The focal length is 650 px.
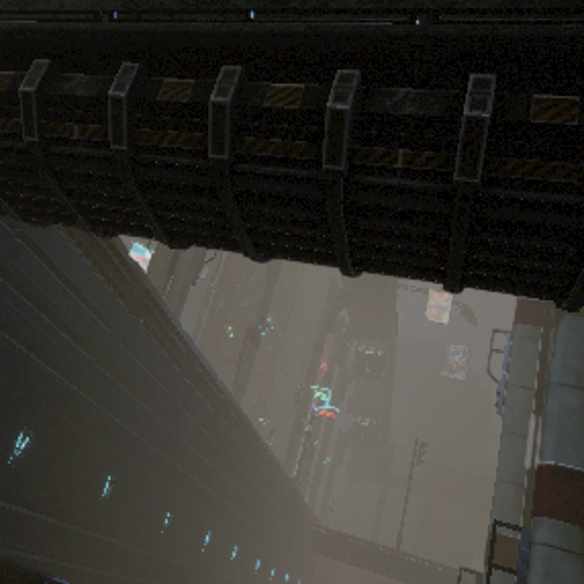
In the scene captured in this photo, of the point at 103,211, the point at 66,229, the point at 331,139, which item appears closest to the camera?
the point at 331,139

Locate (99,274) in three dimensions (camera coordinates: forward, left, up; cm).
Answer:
(1755, 543, 51)

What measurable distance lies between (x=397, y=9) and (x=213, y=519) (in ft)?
91.4

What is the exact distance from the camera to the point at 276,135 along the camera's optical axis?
7371 millimetres

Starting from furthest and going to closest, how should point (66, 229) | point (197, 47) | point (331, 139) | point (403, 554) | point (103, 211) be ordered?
point (403, 554)
point (66, 229)
point (103, 211)
point (197, 47)
point (331, 139)

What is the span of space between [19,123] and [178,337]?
1646cm

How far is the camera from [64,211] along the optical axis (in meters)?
9.52

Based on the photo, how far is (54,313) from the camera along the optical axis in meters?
15.0

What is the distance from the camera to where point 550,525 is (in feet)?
47.5

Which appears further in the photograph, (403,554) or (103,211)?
(403,554)

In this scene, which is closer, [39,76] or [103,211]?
[39,76]

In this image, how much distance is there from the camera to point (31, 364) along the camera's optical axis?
47.5 feet

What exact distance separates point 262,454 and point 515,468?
17566 mm

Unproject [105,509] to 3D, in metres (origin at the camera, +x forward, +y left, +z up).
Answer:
(19.92, 5.88, -6.70)

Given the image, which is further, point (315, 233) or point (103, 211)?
point (103, 211)

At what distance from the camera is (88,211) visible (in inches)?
370

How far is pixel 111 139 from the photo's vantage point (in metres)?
7.74

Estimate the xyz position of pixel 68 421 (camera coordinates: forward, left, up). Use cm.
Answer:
(1666, 595, -339)

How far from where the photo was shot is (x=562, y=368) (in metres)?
15.8

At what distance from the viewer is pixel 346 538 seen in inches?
2252

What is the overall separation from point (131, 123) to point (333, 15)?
8.86ft

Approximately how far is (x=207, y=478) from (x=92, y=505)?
9.83m

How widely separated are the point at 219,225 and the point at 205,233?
0.27 metres
